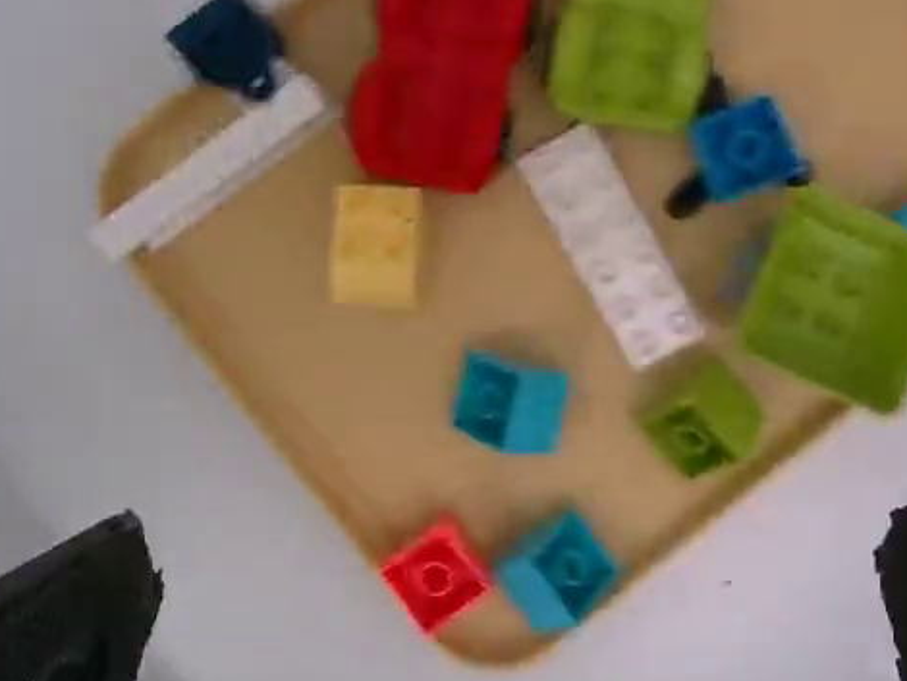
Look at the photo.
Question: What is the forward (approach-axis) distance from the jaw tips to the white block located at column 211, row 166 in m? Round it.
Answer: about 0.19 m

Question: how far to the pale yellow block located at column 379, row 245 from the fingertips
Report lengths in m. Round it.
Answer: about 0.21 m

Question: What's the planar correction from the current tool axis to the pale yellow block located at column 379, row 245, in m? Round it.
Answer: left: 0.05 m, then down: 0.04 m

